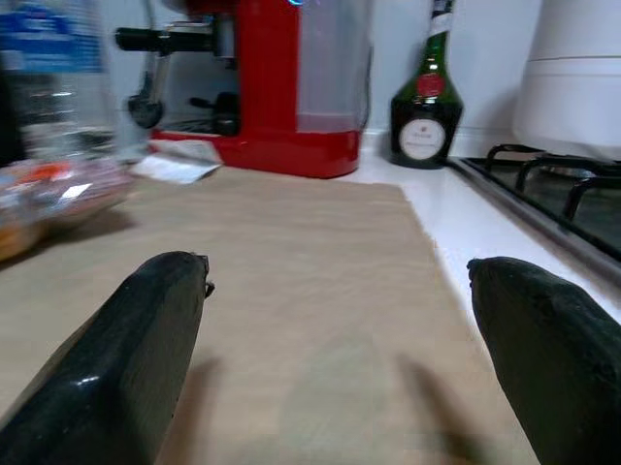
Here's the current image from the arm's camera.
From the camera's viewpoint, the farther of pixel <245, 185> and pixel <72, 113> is pixel <245, 185>.
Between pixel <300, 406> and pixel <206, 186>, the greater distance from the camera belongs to pixel <206, 186>.
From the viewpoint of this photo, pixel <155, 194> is 33.0 cm away.
